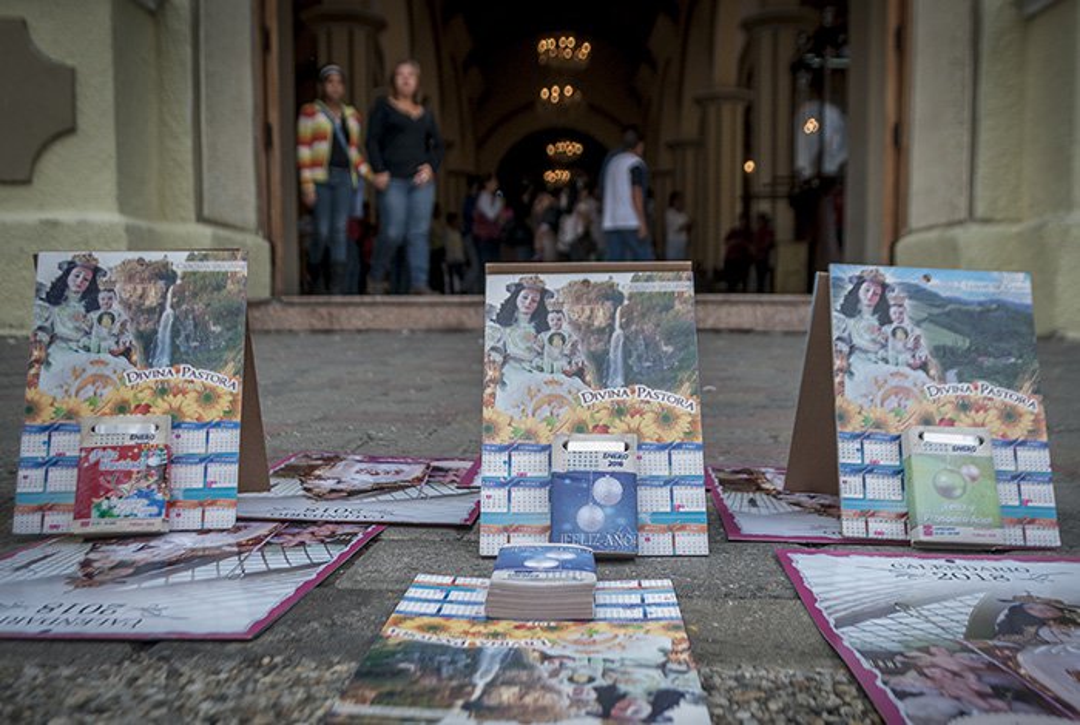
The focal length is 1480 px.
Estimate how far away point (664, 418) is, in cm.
112.8
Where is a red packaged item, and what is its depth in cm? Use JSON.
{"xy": [122, 475], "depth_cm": 114.3}
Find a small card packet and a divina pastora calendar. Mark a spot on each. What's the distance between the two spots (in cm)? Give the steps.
Small card packet: at (594, 492), depth ~ 109.7 cm
Divina pastora calendar: at (591, 389), depth ~ 113.0 cm
Difference across the image ~ 7.6 cm
Depth difference = 113.0 - 109.7 = 3.3 cm
Straight-line distance = sqrt(difference across the image**2 + depth difference**2) = sqrt(7.6**2 + 3.3**2) = 8.3 cm
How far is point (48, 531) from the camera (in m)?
1.14
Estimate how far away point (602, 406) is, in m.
1.12
